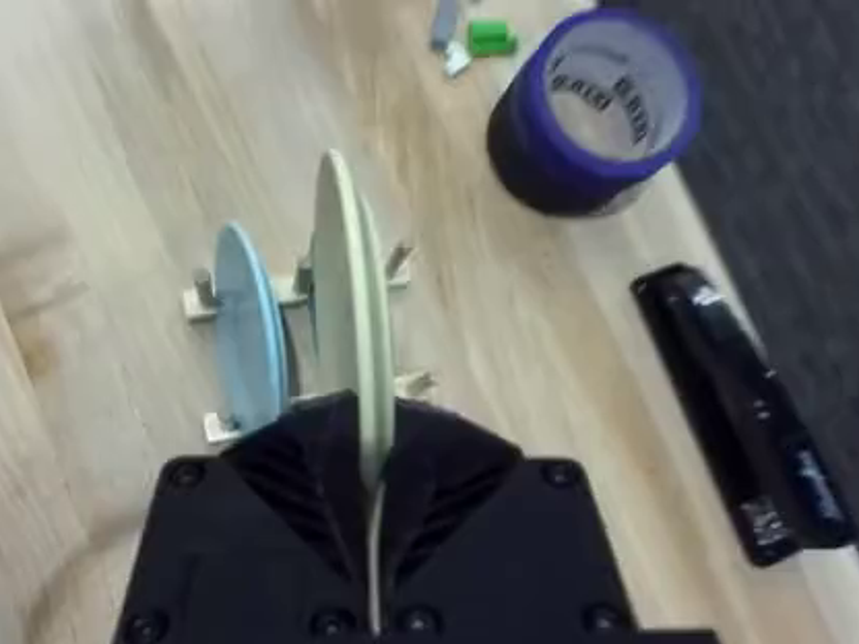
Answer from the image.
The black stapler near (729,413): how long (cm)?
16.9cm
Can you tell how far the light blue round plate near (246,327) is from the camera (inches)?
13.7in
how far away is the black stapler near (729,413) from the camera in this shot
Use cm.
42.7cm
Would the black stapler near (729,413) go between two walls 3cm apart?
no
